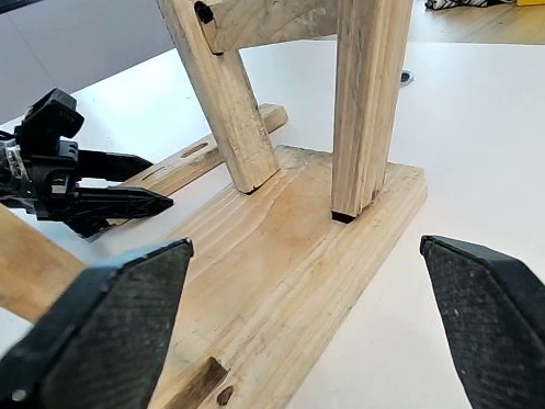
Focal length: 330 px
Looking through the camera, the surface at column 374, row 355 is about 14.4 centimetres away.
The surface at column 76, row 195 appears at a camera distance of 29.0 centimetres.
Given the surface at column 368, row 108 and the surface at column 506, row 277, the farther one from the lens is the surface at column 368, row 108.
Of the surface at column 171, row 268 and the surface at column 99, row 276, the camera is closer to the surface at column 99, row 276.
From the surface at column 368, row 108 to the surface at column 171, row 268 it is 12.0 centimetres.
Along the camera's viewing axis, the surface at column 326, row 243 is 18.5 centimetres out.
